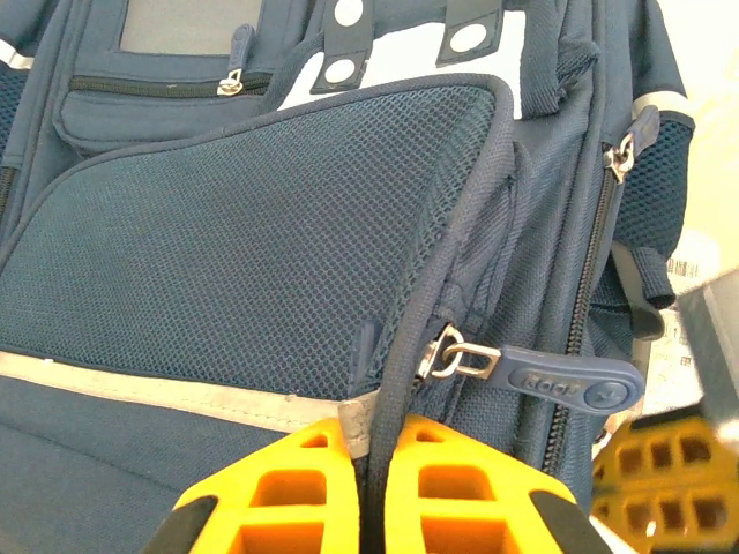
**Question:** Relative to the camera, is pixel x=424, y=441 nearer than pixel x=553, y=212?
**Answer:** yes

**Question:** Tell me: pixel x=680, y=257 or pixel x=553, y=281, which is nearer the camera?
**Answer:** Pixel x=553, y=281 is the nearer one.

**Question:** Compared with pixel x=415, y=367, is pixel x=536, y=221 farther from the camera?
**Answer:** yes

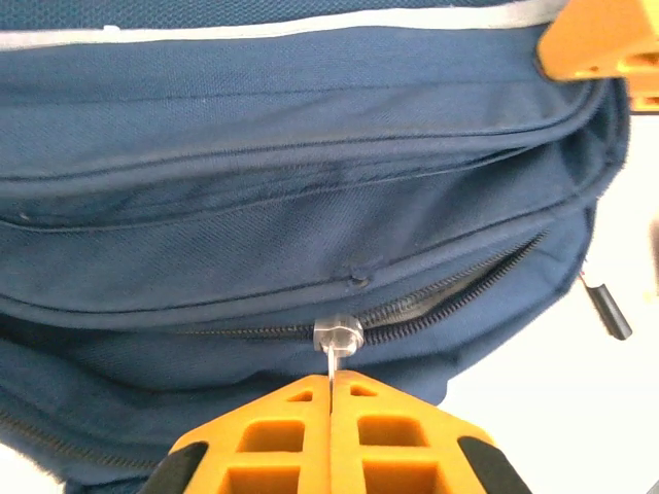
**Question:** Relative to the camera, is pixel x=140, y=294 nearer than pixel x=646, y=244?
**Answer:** yes

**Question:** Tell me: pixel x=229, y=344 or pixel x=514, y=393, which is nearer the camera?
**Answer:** Pixel x=229, y=344 is the nearer one.

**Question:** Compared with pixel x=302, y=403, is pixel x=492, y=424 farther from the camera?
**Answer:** yes

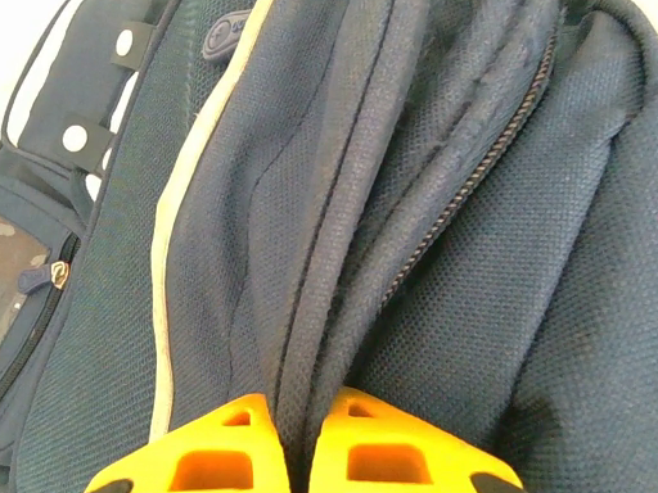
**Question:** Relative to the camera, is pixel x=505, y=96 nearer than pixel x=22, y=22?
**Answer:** yes

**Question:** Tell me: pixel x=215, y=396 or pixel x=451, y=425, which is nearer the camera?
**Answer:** Pixel x=451, y=425 is the nearer one.

